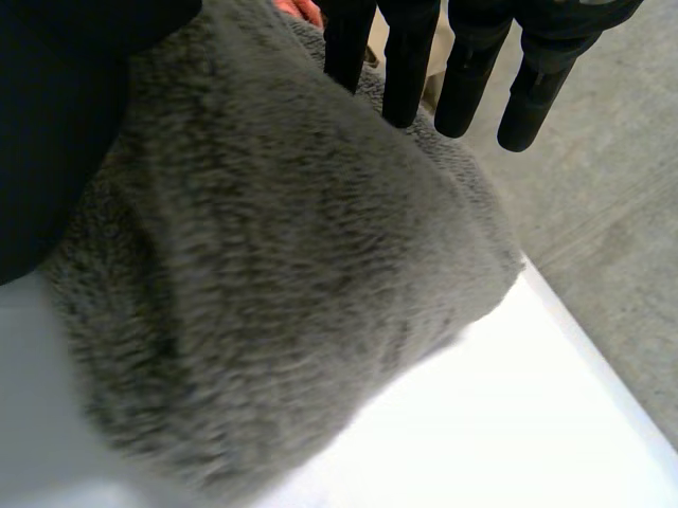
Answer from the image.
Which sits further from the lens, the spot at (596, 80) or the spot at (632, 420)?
the spot at (596, 80)

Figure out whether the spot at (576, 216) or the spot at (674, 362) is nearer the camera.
the spot at (674, 362)

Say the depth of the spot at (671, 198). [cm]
52.6 cm

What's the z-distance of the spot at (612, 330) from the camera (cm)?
54.5 cm

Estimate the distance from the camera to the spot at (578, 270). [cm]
58.1 cm

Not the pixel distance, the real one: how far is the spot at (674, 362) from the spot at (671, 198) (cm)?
20.5 cm

